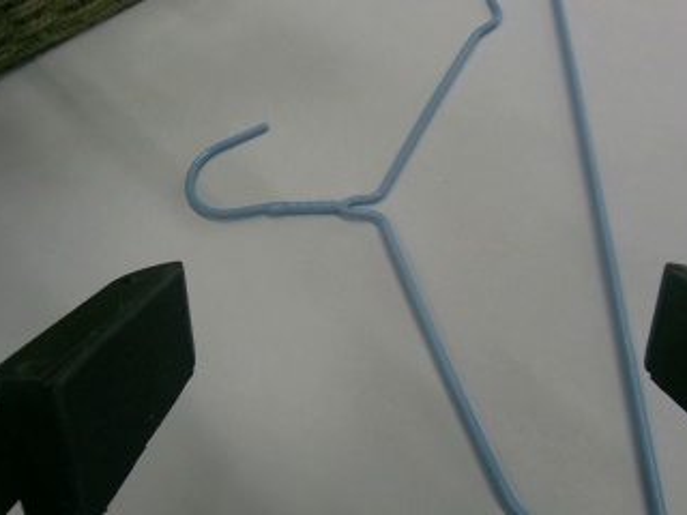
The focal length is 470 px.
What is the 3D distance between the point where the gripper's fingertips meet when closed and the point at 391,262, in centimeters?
9.9

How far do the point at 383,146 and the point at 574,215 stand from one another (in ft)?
0.32

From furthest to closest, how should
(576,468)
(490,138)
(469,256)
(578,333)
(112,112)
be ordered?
(112,112)
(490,138)
(469,256)
(578,333)
(576,468)

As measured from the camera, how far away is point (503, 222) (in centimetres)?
21.1

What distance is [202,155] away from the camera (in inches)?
9.89

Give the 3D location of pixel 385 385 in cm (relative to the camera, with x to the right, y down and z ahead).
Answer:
(1.7, 5.1, 18.6)

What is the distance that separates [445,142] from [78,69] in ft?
0.76

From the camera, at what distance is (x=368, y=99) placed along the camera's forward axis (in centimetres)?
25.6

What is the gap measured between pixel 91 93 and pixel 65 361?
275 millimetres

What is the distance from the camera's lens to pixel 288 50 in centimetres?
28.2

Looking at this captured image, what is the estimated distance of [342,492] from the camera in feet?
0.56

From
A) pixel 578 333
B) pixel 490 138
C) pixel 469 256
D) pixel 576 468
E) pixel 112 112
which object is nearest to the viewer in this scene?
pixel 576 468

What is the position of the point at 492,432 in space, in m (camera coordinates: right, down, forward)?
(0.057, 0.066, 0.173)

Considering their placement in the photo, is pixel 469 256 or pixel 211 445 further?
pixel 469 256

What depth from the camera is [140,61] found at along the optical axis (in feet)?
0.96

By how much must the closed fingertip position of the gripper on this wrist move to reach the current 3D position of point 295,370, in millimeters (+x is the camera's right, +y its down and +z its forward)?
(-36, 40, 83)

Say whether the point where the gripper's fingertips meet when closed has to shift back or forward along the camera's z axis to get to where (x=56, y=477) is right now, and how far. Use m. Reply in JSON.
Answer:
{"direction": "back", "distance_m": 0.052}

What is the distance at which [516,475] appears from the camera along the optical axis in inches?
6.50

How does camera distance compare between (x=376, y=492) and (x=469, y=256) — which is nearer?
(x=376, y=492)

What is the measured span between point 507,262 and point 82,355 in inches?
6.92

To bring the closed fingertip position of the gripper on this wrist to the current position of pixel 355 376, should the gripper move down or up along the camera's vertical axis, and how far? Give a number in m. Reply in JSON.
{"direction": "down", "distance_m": 0.042}

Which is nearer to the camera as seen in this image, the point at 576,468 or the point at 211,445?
the point at 576,468

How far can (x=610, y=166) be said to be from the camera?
0.709ft

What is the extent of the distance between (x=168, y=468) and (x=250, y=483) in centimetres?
3.3

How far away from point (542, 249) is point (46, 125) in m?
0.28

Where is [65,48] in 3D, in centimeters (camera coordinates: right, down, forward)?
(-17.7, -13.4, 30.7)

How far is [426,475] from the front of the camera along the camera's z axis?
0.17 meters
